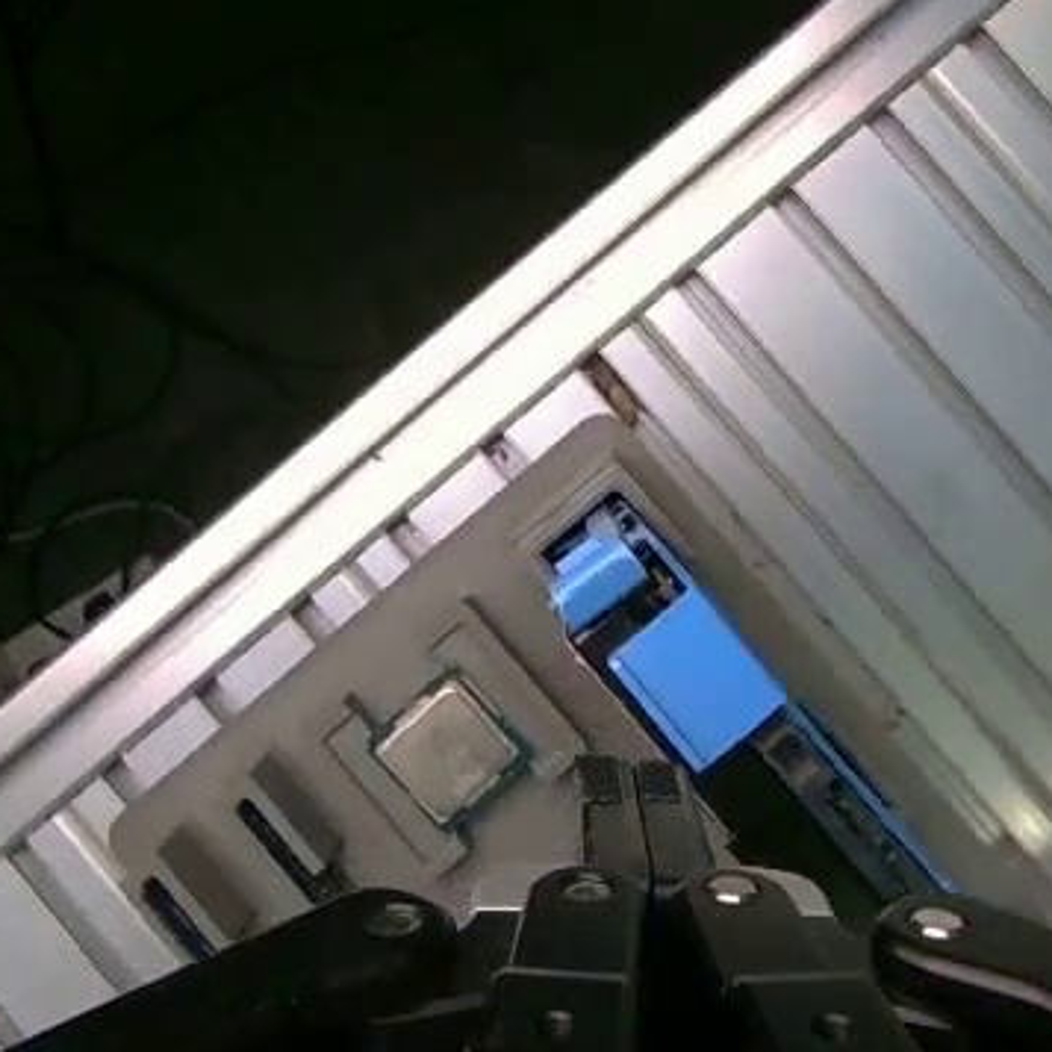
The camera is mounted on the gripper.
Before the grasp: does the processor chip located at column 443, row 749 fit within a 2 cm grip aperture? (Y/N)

N

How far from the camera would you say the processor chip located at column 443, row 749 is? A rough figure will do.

Around 14 in

